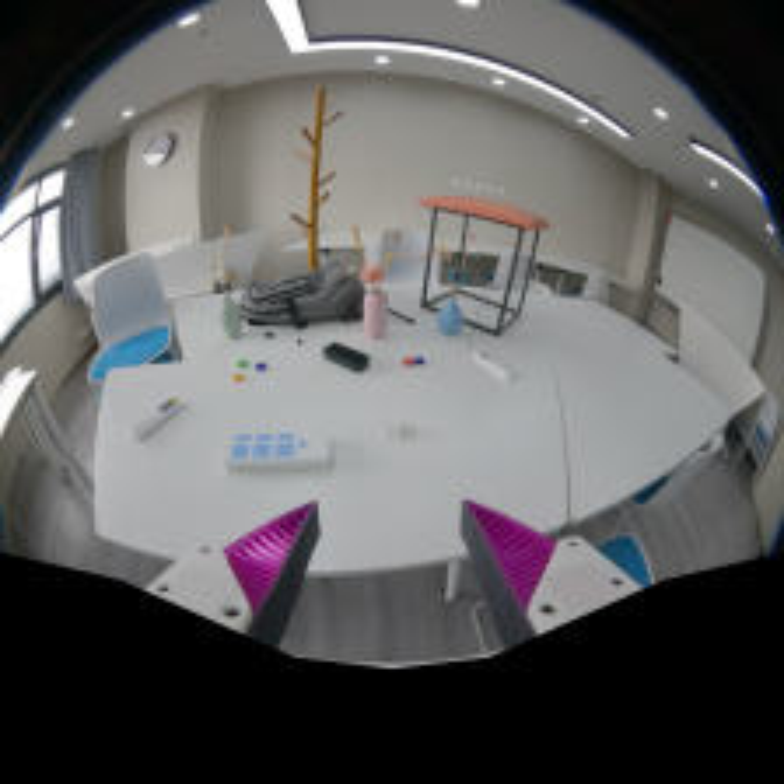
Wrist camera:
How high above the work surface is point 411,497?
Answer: roughly 0.0 centimeters
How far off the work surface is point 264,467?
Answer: roughly 1.5 centimeters
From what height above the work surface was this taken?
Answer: roughly 46.5 centimeters
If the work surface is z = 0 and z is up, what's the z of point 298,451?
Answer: roughly 3.0 centimeters
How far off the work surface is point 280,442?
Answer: roughly 3.0 centimeters
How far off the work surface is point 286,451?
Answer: roughly 3.1 centimeters
